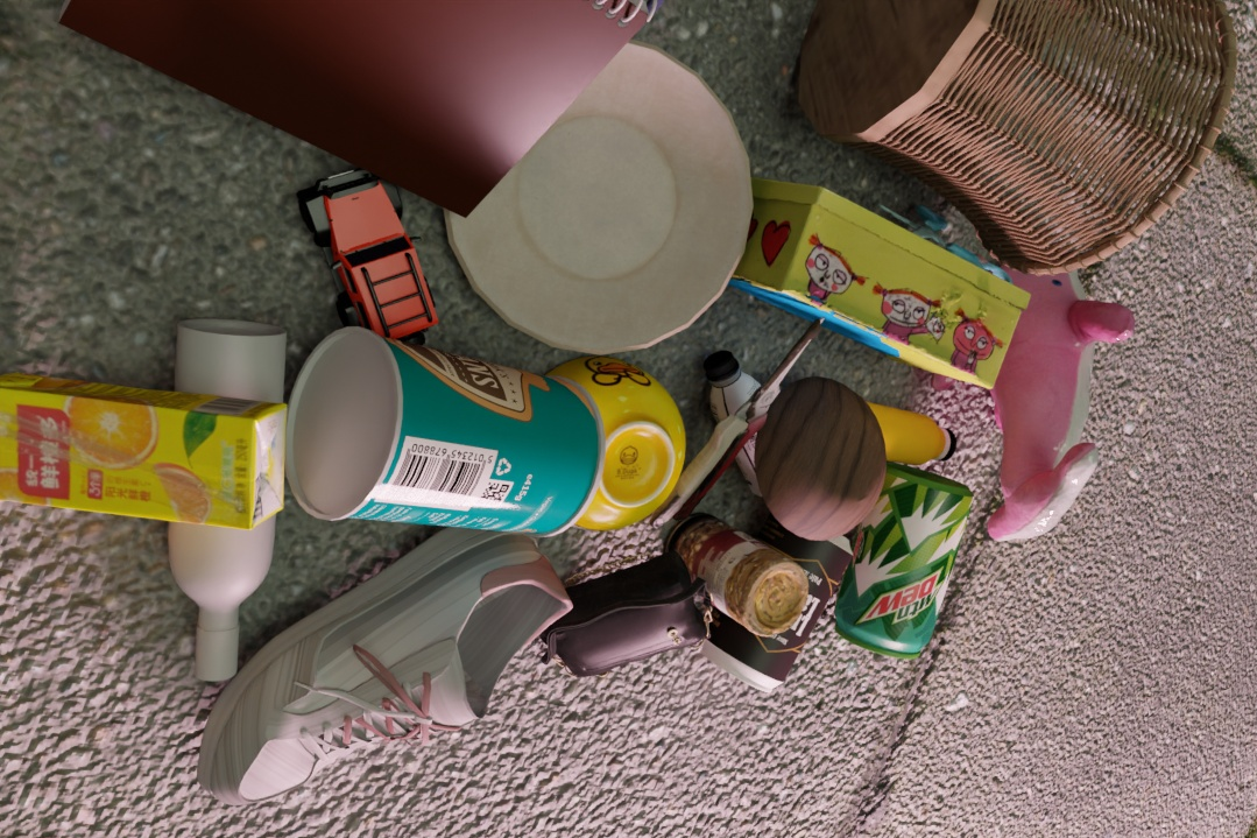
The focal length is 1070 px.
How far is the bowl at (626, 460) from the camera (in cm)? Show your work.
Opposite edges: (612, 357), (612, 530)
Physical span: about 11.3 cm
Apparent span = 530 - 357 = 173 px
Depth = focal length * physical span / apparent span = 1070 * 11.3 / 173 = 69.9 cm
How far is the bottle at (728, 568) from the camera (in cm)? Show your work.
Opposite edges: (672, 529), (800, 615)
Physical span: about 11.0 cm
Apparent span = sqrt((800 - 672)^2 + (615 - 529)^2) = 154 px
Depth = focal length * physical span / apparent span = 1070 * 11.0 / 154 = 76.4 cm
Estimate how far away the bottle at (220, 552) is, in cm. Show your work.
Opposite edges: (231, 320), (213, 682)
Physical span: about 19.6 cm
Apparent span = sqrt((231 - 213)^2 + (682 - 320)^2) = 362 px
Depth = focal length * physical span / apparent span = 1070 * 19.6 / 362 = 57.9 cm
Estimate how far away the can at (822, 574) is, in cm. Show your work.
Opposite edges: (841, 536), (770, 692)
Physical span: about 13.0 cm
Apparent span = sqrt((841 - 770)^2 + (692 - 536)^2) = 171 px
Depth = focal length * physical span / apparent span = 1070 * 13.0 / 171 = 81.3 cm
